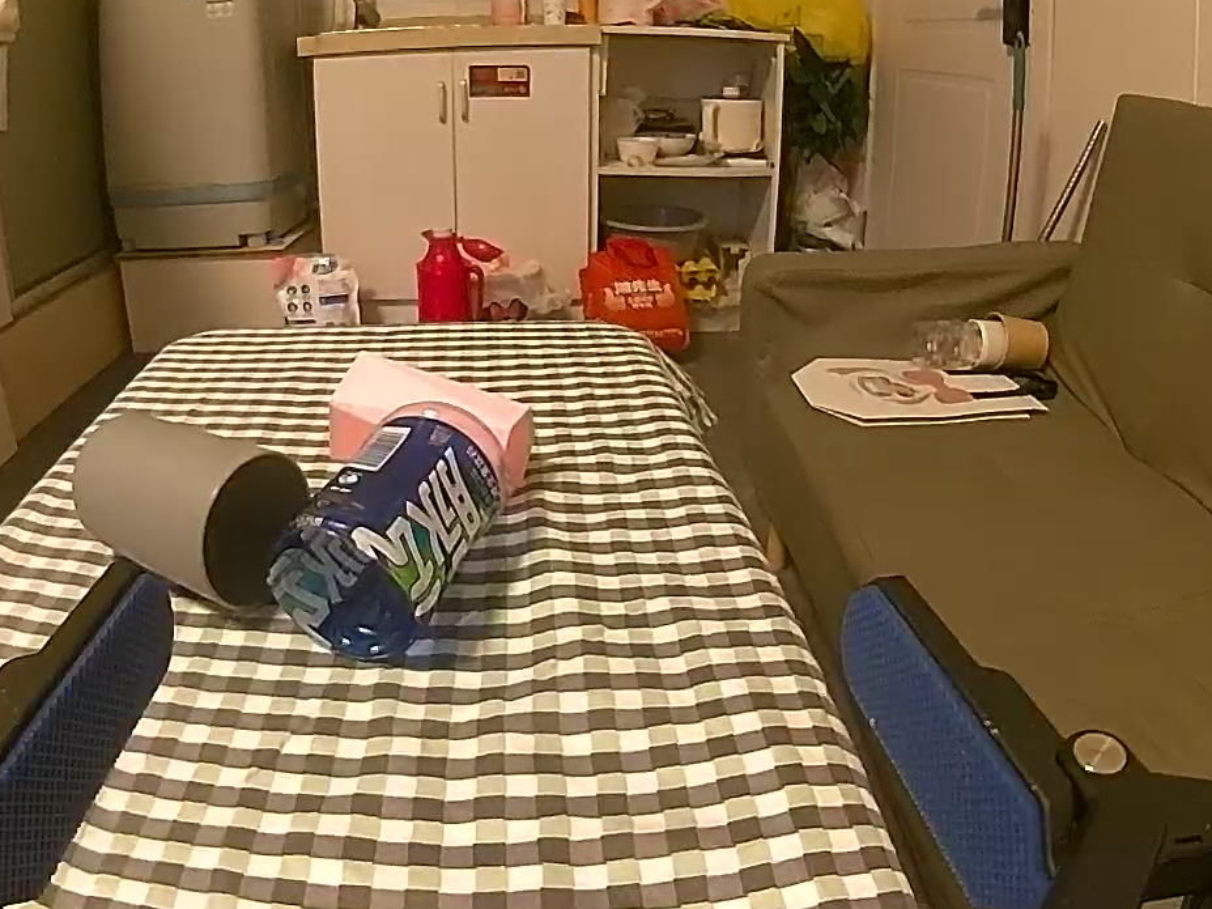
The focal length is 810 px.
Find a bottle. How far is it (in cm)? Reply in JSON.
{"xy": [364, 563], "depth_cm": 27.8}
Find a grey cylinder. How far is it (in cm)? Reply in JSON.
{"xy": [196, 504], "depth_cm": 30.7}
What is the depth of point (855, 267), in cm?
111.2
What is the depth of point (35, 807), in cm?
6.5
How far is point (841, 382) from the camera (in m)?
1.03
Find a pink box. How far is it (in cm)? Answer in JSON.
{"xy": [378, 386], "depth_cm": 41.1}
